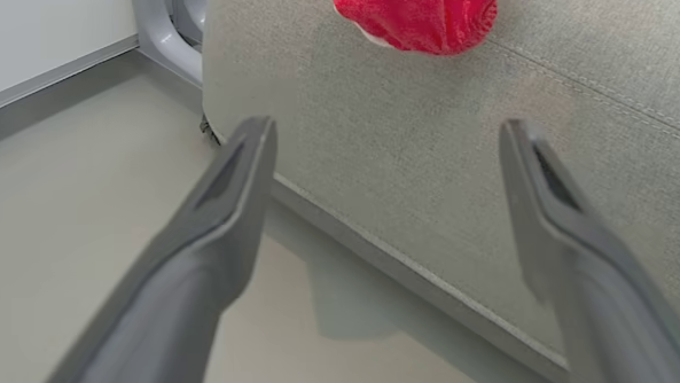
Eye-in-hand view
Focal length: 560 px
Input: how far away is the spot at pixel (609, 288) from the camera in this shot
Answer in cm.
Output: 7.0
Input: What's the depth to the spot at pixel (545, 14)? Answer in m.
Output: 0.364
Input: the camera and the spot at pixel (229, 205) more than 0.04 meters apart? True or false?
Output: true
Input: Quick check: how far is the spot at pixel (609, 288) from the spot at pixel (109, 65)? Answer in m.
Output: 0.840
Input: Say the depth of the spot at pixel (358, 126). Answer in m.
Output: 0.431
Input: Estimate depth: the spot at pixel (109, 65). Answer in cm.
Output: 80.1
